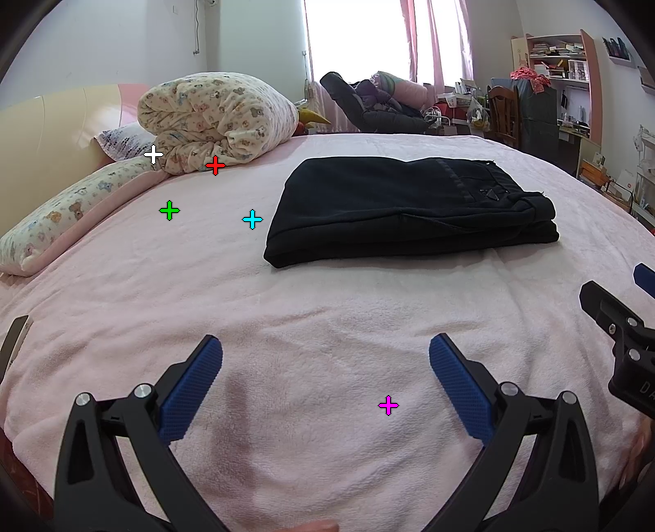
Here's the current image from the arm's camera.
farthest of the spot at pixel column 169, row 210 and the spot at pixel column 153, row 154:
The spot at pixel column 153, row 154
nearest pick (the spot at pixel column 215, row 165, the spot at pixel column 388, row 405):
The spot at pixel column 388, row 405
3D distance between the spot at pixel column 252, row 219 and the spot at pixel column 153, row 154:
63.5cm
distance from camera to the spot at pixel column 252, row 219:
31.1cm
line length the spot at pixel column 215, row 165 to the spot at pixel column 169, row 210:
31.9cm
